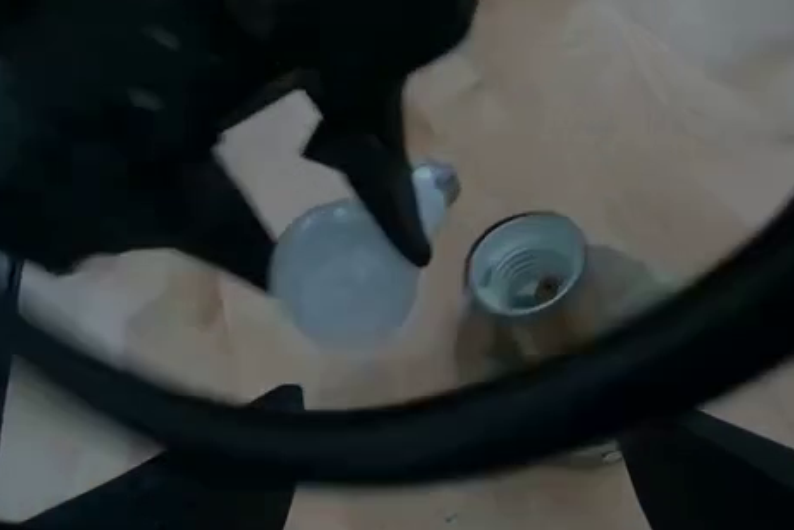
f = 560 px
[request] Given the gripper's current pointing direction, how far ahead of the fingertips is the bulb at (342, 279) (cm)? Leave out the unit.
[reply] 11.5
[request] To grab the bulb at (342, 279), do I steer left or right?
[reply] left
